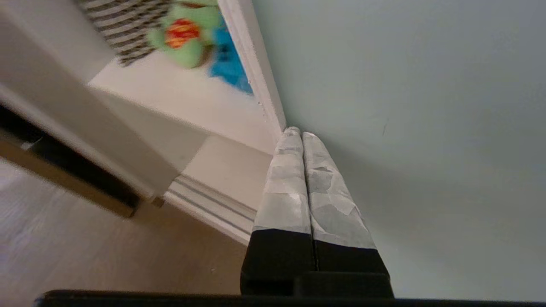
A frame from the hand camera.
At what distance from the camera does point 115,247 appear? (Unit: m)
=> 0.995
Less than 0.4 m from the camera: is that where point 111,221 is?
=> no
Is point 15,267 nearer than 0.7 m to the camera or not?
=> no
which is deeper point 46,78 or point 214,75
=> point 46,78
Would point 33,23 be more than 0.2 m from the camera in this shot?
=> yes
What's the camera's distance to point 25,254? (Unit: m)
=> 1.061
